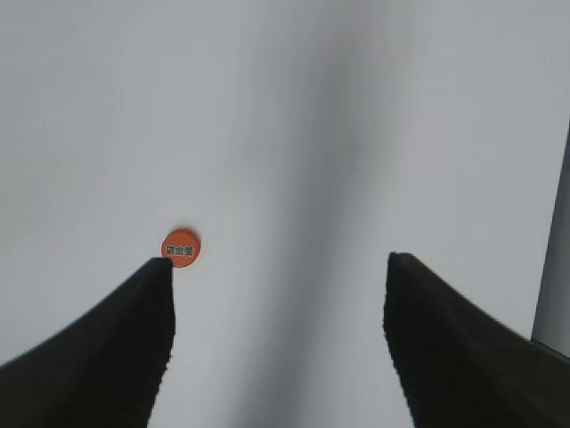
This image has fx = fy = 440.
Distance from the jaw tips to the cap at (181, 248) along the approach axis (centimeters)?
21.0 centimeters

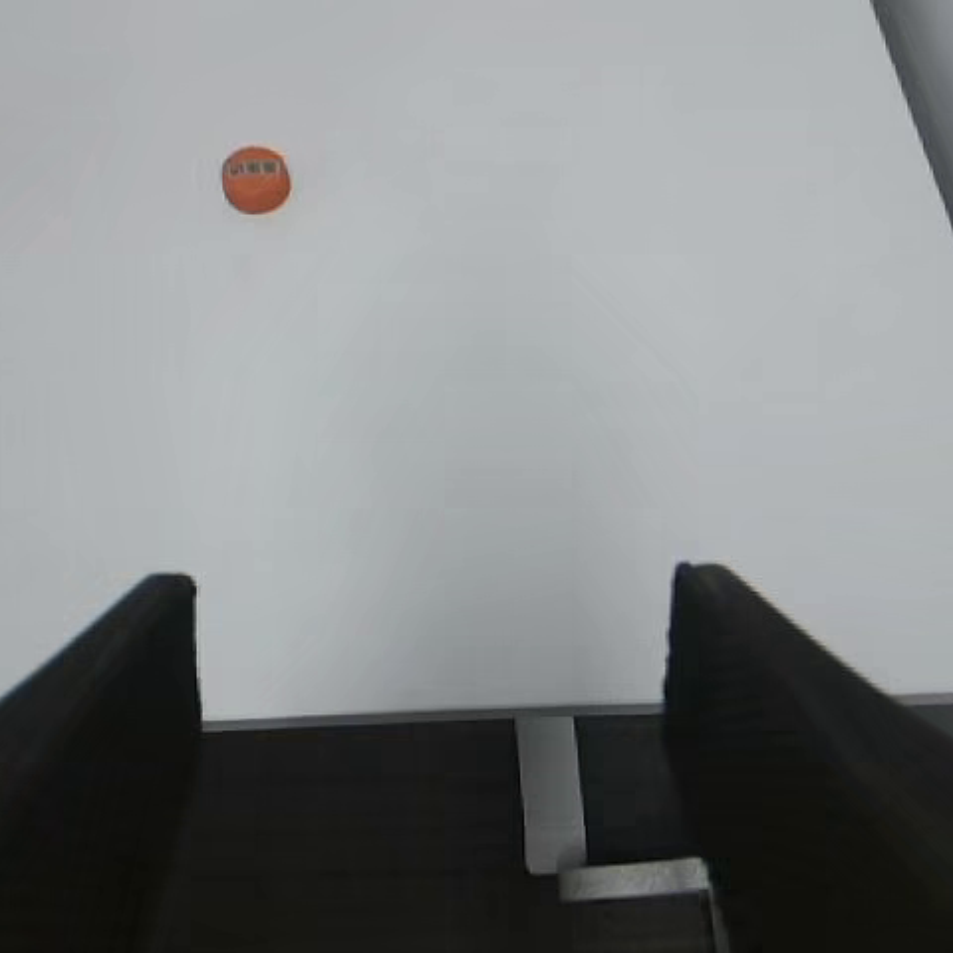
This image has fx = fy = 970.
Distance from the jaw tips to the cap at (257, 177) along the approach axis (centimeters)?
34.8 centimeters

